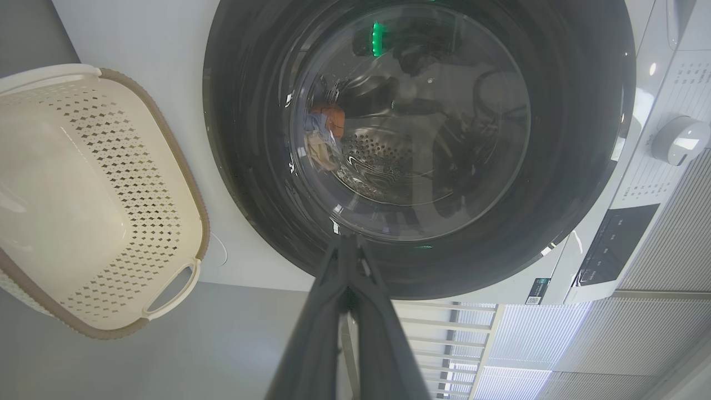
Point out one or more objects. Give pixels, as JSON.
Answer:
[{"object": "knob", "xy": [680, 138]}]

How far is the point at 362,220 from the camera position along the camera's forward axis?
415 millimetres
